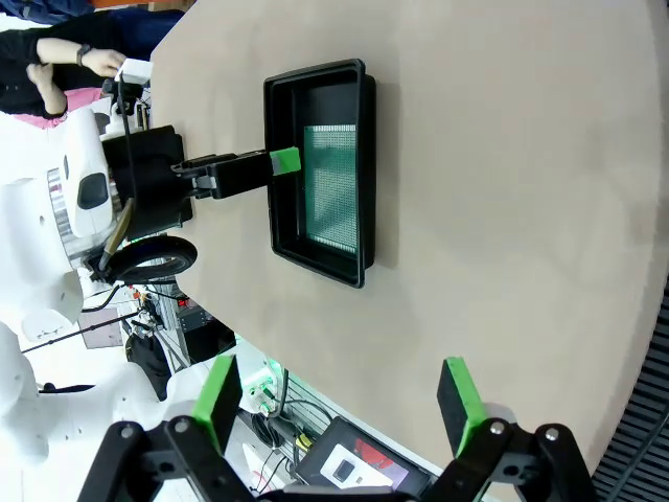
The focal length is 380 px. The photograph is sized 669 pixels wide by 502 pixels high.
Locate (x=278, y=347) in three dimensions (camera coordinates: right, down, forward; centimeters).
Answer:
(-8.1, 12.6, 53.6)

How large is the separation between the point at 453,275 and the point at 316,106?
20.6cm

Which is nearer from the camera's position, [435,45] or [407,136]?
[435,45]

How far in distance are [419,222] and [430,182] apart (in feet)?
0.11

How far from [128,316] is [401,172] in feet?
8.03

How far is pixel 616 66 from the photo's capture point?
145mm

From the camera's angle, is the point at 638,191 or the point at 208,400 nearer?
the point at 208,400

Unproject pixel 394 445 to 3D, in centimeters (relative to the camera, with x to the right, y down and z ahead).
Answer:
(11.1, 33.5, 62.2)

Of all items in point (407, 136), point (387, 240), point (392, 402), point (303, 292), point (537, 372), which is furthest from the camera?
point (303, 292)

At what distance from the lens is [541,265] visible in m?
0.22

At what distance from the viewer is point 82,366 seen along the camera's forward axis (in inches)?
98.78

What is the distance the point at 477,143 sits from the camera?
232mm

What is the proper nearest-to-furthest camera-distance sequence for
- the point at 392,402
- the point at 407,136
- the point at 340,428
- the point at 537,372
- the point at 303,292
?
the point at 537,372 < the point at 407,136 < the point at 392,402 < the point at 303,292 < the point at 340,428

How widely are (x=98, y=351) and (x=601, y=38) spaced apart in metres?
3.36

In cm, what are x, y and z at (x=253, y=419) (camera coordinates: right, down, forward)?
(-24.7, 48.7, 106.6)

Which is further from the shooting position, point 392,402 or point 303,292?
point 303,292

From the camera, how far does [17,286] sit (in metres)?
0.20

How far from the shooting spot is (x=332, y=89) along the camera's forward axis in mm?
320

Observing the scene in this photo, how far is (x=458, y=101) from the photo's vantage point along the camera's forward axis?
9.19 inches

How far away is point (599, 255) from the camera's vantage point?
18.6 cm

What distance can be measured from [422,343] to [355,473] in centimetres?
43.7

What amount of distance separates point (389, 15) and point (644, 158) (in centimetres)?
21.3

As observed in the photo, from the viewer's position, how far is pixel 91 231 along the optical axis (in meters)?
0.23
